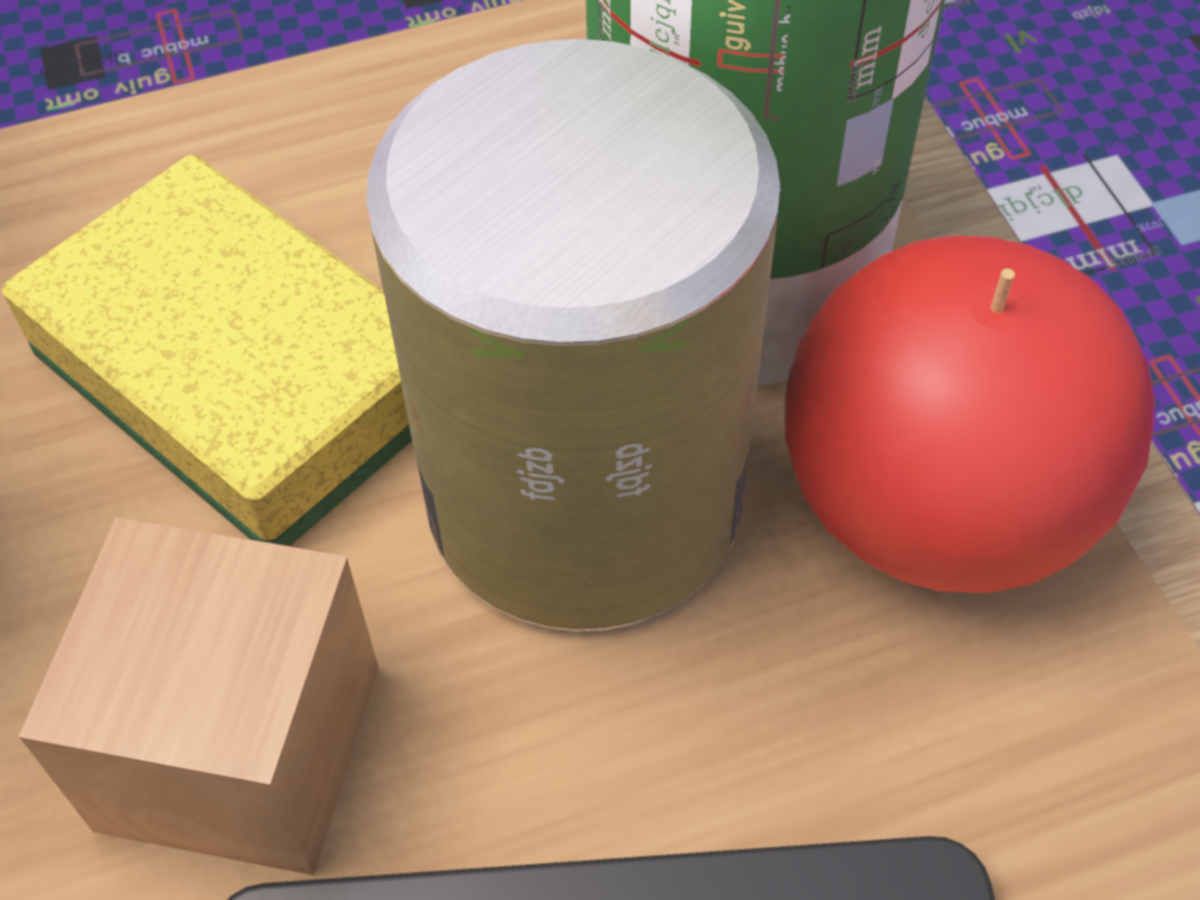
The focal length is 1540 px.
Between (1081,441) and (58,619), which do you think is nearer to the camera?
(1081,441)

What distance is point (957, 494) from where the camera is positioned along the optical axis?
0.300 m

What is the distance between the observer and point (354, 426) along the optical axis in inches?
13.75

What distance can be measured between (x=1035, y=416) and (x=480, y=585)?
0.123 m

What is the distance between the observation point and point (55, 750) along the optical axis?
282 mm

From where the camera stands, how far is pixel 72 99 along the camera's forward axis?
1.395 m

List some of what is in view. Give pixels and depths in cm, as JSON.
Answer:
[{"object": "can", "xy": [578, 322], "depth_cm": 25.5}]

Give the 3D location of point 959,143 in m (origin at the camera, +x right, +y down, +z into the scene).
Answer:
(0.314, -0.268, 1.350)

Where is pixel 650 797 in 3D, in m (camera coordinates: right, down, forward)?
(0.011, 0.073, 0.322)

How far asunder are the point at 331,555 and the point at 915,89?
15.5cm

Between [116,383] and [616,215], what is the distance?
145 mm

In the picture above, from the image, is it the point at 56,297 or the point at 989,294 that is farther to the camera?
the point at 56,297

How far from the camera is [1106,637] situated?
342 millimetres

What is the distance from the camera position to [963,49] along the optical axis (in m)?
1.418

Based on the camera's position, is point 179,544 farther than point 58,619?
No

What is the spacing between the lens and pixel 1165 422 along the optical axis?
1178 millimetres

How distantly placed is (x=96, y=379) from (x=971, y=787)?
21.7 cm

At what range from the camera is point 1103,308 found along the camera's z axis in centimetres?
31.2
